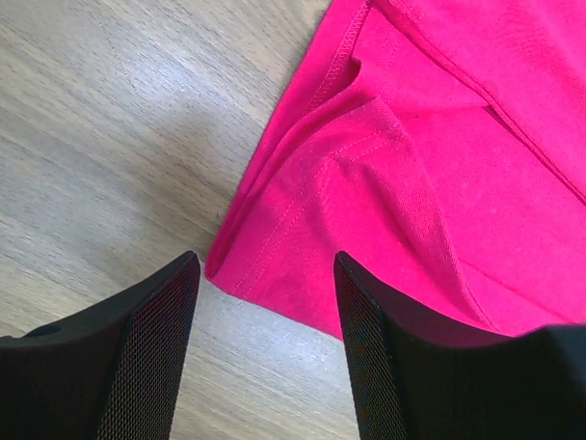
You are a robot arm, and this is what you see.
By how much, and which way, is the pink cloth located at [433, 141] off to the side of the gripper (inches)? 3.5 right
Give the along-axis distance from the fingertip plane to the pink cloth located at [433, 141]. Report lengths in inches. 3.0
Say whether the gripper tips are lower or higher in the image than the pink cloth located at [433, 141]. lower
